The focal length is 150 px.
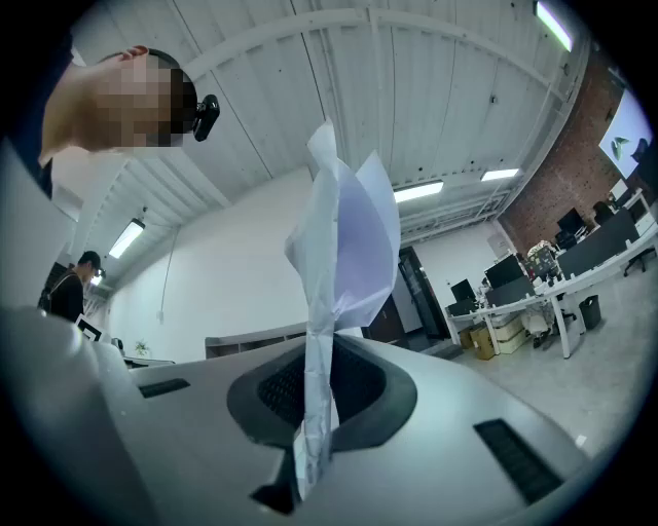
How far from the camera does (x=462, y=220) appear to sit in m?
3.187

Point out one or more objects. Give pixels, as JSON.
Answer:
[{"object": "paper", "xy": [348, 231]}]

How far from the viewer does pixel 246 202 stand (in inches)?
58.34

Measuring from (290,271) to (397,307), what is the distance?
3.862 metres

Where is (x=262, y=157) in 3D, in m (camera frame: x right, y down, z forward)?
(-0.686, -1.065, 1.362)

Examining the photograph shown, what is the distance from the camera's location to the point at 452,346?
2442 mm

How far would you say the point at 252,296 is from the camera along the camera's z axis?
3.349 ft

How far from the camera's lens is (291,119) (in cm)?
110.7

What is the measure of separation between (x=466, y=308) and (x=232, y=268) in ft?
11.325

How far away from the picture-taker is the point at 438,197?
2.474 metres

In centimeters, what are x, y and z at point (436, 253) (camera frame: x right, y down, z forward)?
(268.3, -18.6, 344.2)

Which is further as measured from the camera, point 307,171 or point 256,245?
point 307,171

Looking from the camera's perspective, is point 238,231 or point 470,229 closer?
point 238,231

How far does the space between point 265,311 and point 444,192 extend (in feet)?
11.004

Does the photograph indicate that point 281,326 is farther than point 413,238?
No

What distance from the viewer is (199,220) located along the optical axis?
1.585 m

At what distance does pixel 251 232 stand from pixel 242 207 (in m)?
0.437

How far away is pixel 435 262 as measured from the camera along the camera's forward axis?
336.7 cm
